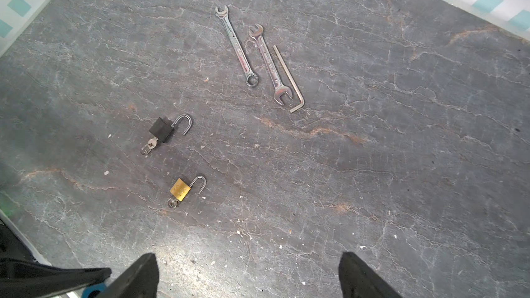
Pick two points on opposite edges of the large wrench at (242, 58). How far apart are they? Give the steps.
Real size ~ 15.3 cm
Endpoints: (221, 10), (254, 86)
Size in the image = sqrt((254 - 221)**2 + (86 - 10)**2) = 83 px
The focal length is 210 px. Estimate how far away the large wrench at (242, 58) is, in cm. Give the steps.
Distance = focal length * real size / size in the image = 210 * 15.3 / 83 = 38.7 cm
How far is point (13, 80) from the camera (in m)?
0.406
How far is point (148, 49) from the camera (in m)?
0.389
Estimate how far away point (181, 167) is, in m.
0.339
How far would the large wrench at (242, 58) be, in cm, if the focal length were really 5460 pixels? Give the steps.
Distance = focal length * real size / size in the image = 5460 * 15.3 / 83 = 1006.5 cm
